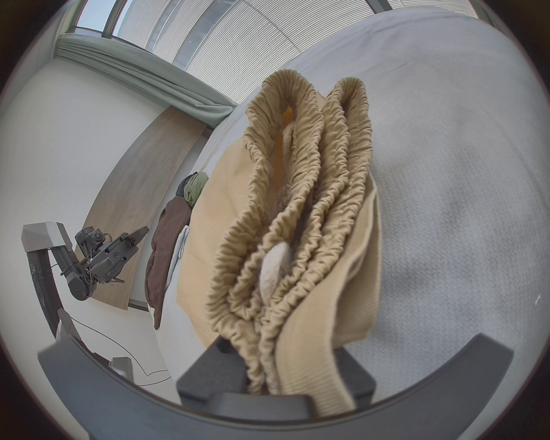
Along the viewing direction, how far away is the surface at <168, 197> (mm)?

842 millimeters

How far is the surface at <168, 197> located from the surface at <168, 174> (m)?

0.169 meters

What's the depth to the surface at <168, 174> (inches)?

33.8 inches

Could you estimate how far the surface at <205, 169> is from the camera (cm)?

51.7 centimeters

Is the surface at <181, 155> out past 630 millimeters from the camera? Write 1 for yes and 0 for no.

1

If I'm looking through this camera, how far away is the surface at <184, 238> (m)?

0.350 meters

